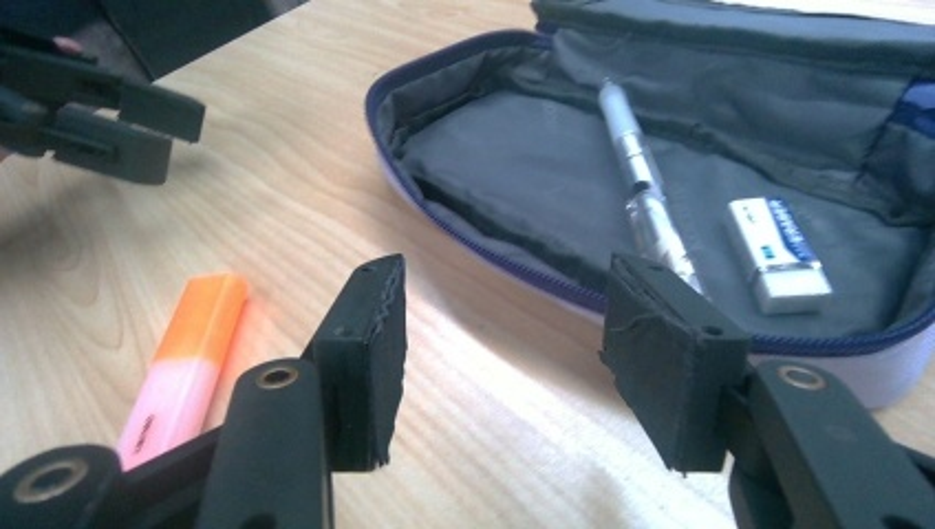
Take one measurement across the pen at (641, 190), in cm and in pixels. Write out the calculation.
Physical size ≈ 1.3 cm
Edge pixels: (626, 196), (661, 183)
Size in pixels = √((661 − 626)² + (196 − 183)²) = 37 px
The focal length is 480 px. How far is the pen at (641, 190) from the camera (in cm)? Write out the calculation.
Distance from the camera = focal length × physical size ÷ size in pixels = 480 × 1.3 ÷ 37 = 16.9 cm
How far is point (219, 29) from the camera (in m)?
1.010
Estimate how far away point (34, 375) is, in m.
0.203
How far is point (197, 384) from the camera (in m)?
0.169
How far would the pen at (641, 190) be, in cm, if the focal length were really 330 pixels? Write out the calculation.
Distance from the camera = focal length × physical size ÷ size in pixels = 330 × 1.3 ÷ 37 = 11.6 cm
